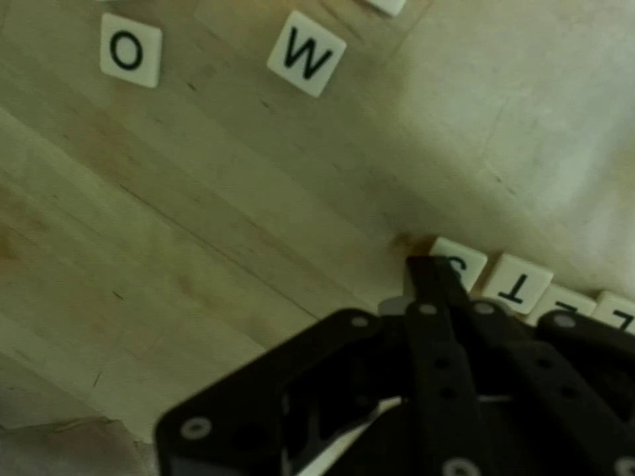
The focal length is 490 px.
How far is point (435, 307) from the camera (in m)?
0.128
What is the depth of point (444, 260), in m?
0.162
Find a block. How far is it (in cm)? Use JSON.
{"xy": [308, 50], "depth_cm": 14.5}
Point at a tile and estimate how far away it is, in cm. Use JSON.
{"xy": [520, 279], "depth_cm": 17.0}
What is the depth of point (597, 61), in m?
0.138
